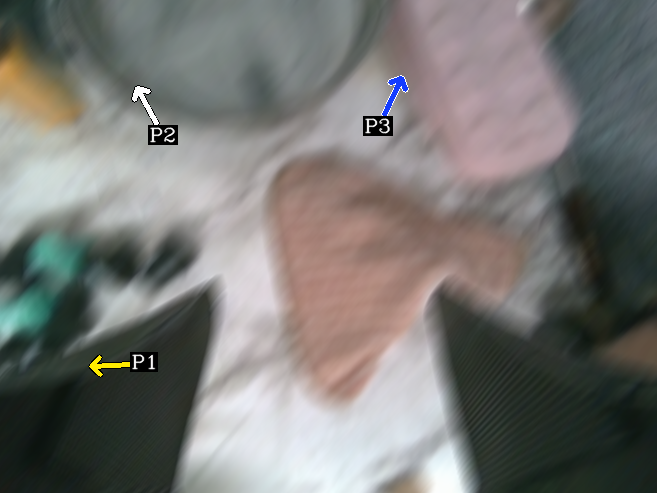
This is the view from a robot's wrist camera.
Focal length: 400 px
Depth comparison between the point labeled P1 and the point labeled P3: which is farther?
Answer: The point labeled P3.
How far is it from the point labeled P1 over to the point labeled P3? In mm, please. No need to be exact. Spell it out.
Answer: Three hundred sixty-one millimetres.
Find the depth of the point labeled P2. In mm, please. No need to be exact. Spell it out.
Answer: Three hundred thirty-seven millimetres.
